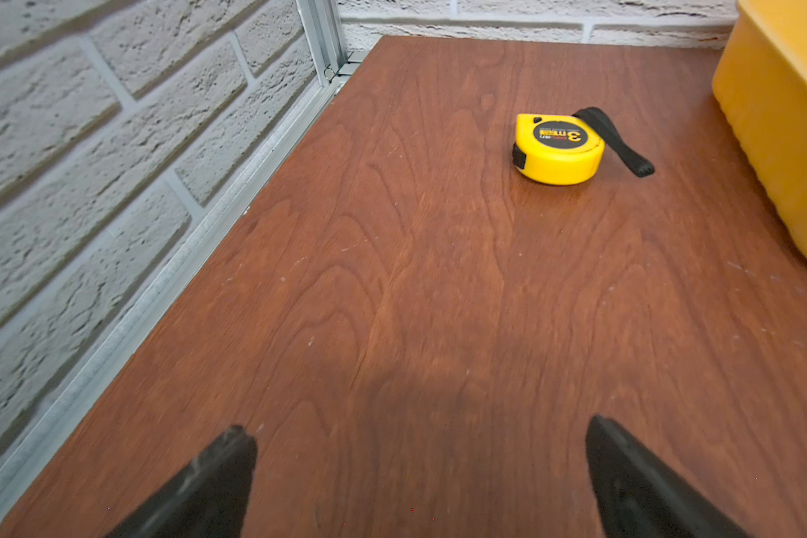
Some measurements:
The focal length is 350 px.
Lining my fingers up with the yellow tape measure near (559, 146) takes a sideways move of 8.7 cm to the right.
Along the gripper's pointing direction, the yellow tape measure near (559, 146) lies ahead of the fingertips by 16.6 cm.
